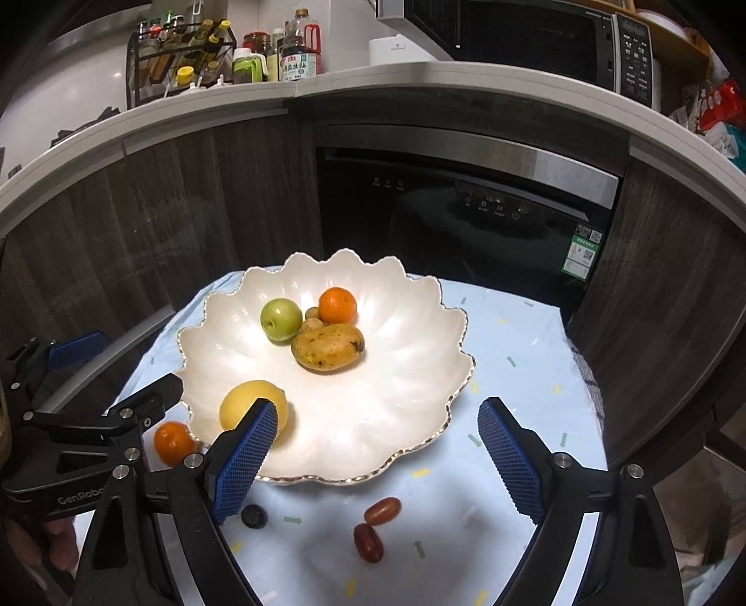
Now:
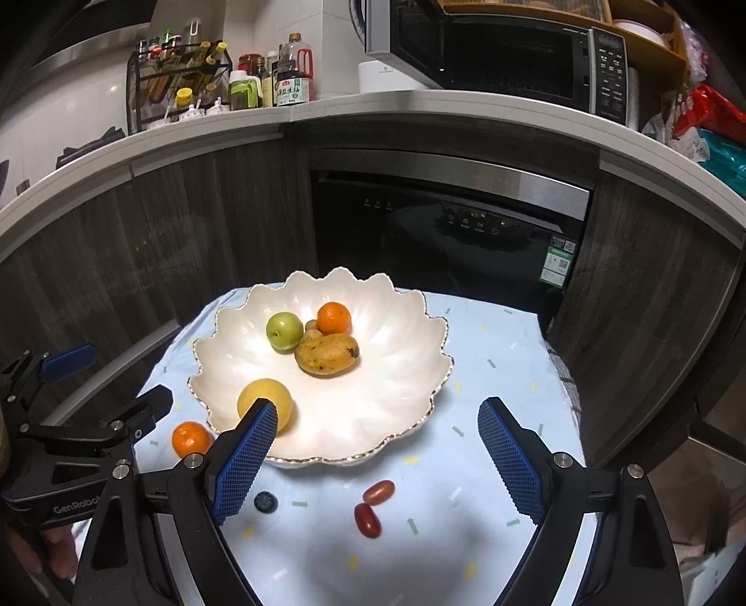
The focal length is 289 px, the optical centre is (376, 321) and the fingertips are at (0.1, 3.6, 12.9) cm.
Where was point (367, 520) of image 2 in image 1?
[367, 543]
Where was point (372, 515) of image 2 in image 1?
[374, 536]
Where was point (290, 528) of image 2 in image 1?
[282, 545]
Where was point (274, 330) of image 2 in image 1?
[269, 318]
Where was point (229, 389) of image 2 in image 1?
[216, 385]
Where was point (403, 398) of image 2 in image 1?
[414, 401]
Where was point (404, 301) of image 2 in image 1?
[417, 289]
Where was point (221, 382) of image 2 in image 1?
[207, 377]
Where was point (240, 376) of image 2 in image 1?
[230, 370]
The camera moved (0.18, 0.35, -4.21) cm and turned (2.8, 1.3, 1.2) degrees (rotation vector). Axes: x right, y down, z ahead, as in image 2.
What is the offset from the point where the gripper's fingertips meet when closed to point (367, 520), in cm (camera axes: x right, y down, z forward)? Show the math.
Match in image 1: (367, 543)
Lens distortion: too large to triangulate
Depth ≈ 19.4 cm
Right of the camera ≈ -0.8 cm
Down from the camera ≈ 16.3 cm
From the fingertips = (right, down, depth) − fingertips = (-0.8, 16.3, 19.4) − (0.1, 3.6, 12.9) = (-0.9, 12.7, 6.5) cm
Between the fingers? no
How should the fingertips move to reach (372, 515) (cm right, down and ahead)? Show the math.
Match in image 1: (374, 536)
Lens distortion: too large to triangulate
Depth ≈ 19.9 cm
Right of the camera ≈ -0.3 cm
Down from the camera ≈ 16.0 cm
From the fingertips = (right, down, depth) − fingertips = (-0.3, 16.0, 19.9) − (0.1, 3.6, 12.9) = (-0.4, 12.4, 7.0) cm
Between the fingers? no
